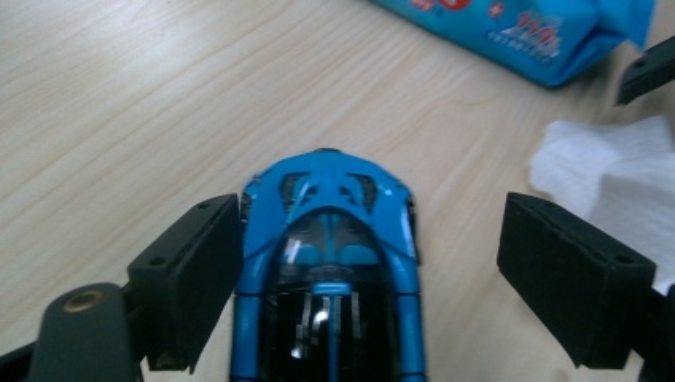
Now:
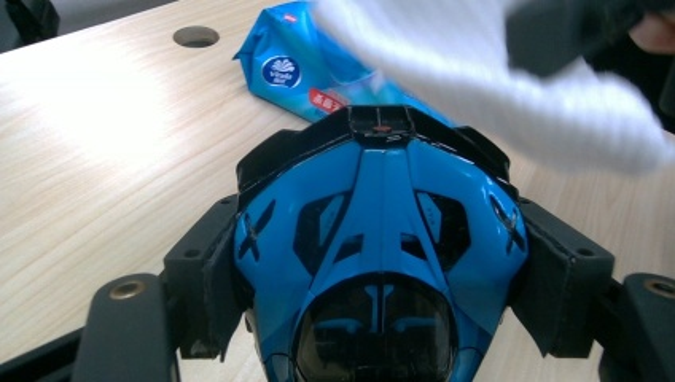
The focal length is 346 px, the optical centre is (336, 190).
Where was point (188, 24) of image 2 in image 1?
out of view
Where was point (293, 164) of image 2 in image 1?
moved
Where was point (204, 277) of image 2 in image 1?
on the gripper
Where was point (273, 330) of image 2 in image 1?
moved
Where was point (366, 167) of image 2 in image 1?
moved
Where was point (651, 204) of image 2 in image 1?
out of view
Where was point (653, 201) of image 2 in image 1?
out of view
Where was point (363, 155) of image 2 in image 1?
moved
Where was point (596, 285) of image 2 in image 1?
on the gripper
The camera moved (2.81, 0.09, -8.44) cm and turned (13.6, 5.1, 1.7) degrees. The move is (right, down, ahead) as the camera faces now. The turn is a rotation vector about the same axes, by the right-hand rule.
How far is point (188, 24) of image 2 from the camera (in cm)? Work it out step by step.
Match in image 1: out of view, so can't triangulate
Estimated depth ≈ 40.1 cm
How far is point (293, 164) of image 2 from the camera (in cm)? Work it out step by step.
Match in image 1: it moved, so can't triangulate
Estimated depth ≈ 7.1 cm
